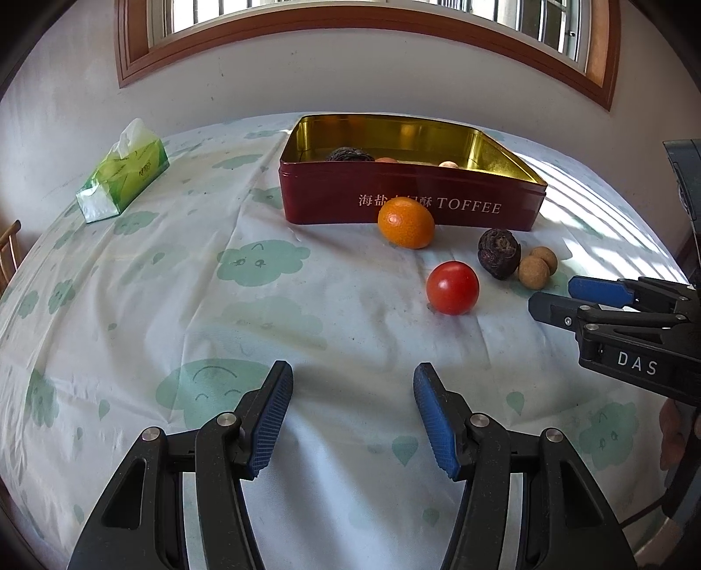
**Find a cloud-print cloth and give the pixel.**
(218, 307)

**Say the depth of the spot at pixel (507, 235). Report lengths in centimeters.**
The camera is 16.6 cm from the spot at pixel (507, 235).

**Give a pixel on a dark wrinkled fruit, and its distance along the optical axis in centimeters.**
(498, 253), 16.2 cm

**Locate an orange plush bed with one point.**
No orange plush bed in view, so I can't say.

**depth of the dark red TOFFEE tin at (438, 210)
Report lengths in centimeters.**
It's 19.9 cm away.

